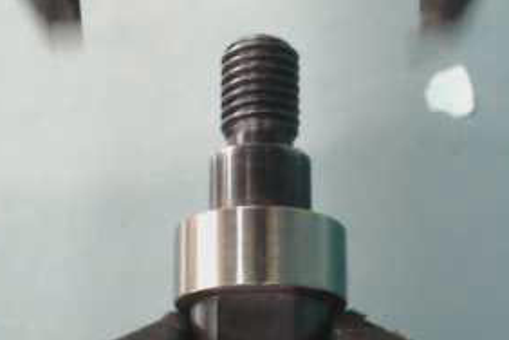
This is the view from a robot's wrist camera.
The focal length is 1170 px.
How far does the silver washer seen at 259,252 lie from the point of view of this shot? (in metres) Approximately 0.154m.
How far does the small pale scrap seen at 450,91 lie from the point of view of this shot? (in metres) Approximately 0.284m.
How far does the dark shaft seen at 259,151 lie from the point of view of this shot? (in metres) Approximately 0.159m.
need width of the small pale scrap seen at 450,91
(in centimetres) Approximately 1.2cm.
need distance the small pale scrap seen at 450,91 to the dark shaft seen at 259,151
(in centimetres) Approximately 13.6cm.
